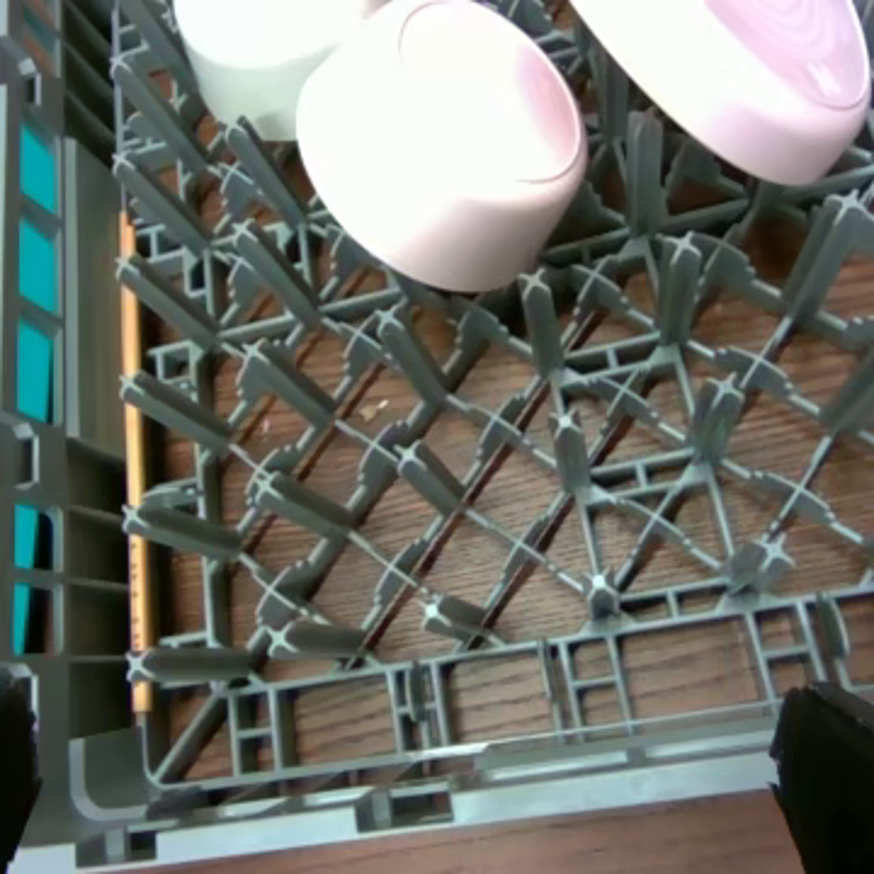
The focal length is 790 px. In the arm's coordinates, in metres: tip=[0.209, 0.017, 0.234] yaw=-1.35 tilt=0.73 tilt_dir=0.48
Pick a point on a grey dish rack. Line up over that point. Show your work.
Grey dish rack: at (610, 348)
Going straight down, the gripper lands at: (538, 676)
Offset right in the picture ~ 0.036 m
Offset up in the picture ~ 0.136 m
Picture right, in the arm's axes = (cos(yaw), sin(yaw)) = (cos(-1.35), sin(-1.35)) = (0.219, -0.976)
Picture up, in the arm's axes = (-sin(yaw), cos(yaw)) = (0.976, 0.219)
Move = offset right * picture right + offset up * picture up = 0.036 * (0.219, -0.976) + 0.136 * (0.976, 0.219) = (0.141, -0.005) m
Target = tip + move = (0.209, 0.017) + (0.141, -0.005) = (0.350, 0.012) m
Length of the move = sqrt(0.141**2 + (-0.005)**2) = 0.141 m
Lined up before the move (within 0.02 m)? 0.141 >= 0.02, so no
